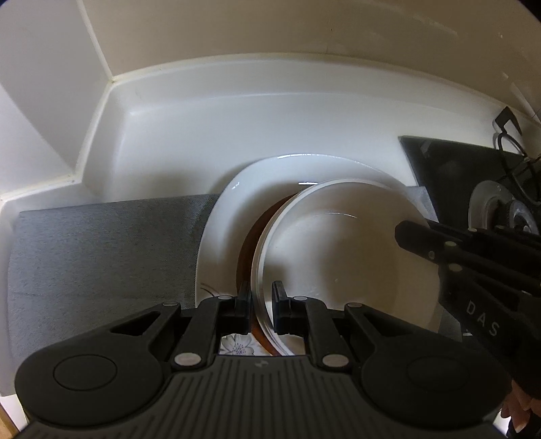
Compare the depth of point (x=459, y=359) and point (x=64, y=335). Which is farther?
My answer is point (x=64, y=335).
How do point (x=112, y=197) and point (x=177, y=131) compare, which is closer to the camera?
Pretty sure it's point (x=112, y=197).
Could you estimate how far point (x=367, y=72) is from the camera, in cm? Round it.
Maybe 26 centimeters.
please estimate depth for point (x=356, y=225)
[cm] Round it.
It's 17 centimeters away.
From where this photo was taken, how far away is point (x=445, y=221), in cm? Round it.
Close to 24 centimeters.
